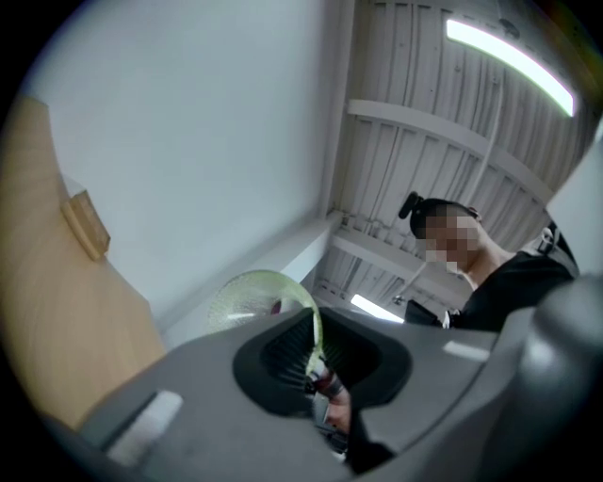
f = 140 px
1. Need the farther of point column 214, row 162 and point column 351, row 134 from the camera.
point column 351, row 134
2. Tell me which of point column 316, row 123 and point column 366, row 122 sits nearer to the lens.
point column 316, row 123
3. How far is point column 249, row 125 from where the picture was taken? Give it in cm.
62.4 centimetres
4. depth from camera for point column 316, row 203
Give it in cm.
163.9 centimetres
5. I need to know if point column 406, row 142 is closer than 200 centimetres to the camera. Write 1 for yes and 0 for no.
1
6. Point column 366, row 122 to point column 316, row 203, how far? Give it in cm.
111.1 centimetres
